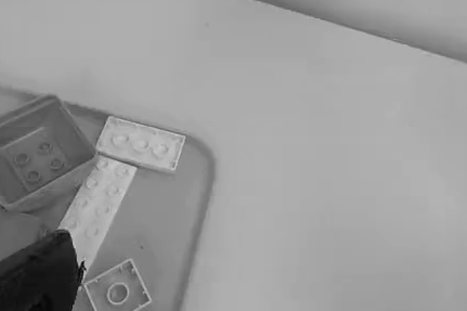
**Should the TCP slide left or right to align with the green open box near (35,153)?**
left

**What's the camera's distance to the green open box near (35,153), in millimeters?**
305

